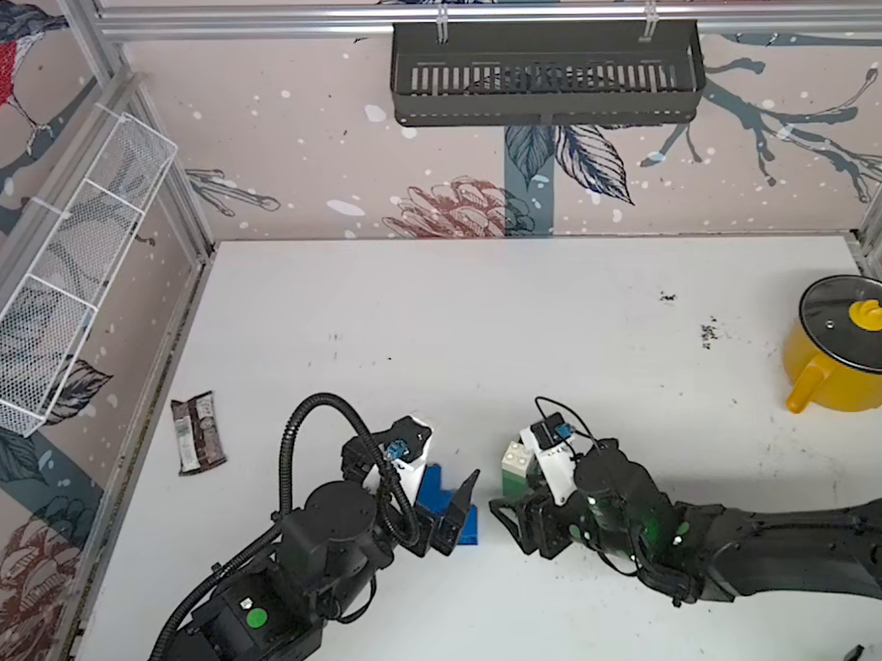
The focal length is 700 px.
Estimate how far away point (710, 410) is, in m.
0.997
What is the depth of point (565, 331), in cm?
110.6
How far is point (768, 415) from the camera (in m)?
1.011
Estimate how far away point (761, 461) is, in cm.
96.5
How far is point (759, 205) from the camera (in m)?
1.230
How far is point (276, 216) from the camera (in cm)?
123.1
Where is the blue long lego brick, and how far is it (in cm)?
(470, 536), 87.0 cm
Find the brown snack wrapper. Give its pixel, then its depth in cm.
(200, 444), 96.8 cm
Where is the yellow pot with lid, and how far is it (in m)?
(854, 340), 0.946 m
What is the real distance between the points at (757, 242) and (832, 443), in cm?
38.5
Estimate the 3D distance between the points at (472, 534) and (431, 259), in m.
0.533
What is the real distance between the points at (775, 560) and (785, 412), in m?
0.471
